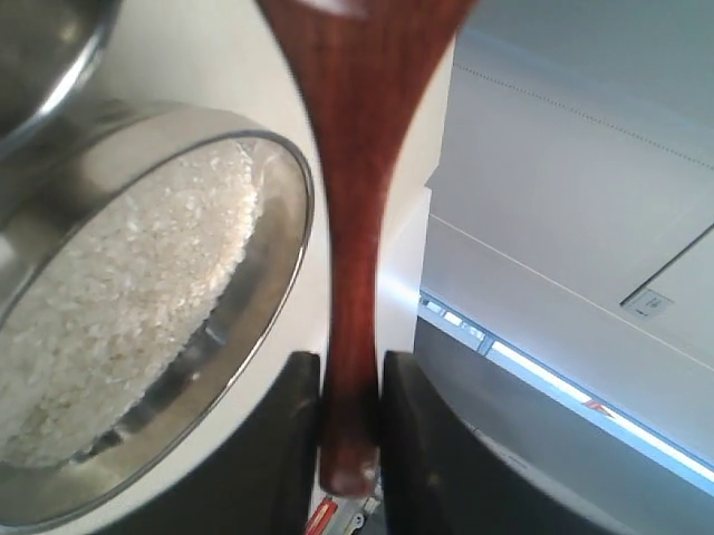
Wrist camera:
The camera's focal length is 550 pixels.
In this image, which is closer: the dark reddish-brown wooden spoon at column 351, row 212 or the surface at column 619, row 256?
The dark reddish-brown wooden spoon at column 351, row 212.

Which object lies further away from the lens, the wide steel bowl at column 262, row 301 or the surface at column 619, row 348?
The surface at column 619, row 348.

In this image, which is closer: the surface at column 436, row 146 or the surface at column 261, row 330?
The surface at column 261, row 330.

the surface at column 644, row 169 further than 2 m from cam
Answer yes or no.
No.

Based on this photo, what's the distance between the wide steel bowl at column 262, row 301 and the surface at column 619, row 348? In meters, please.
1.629 m.

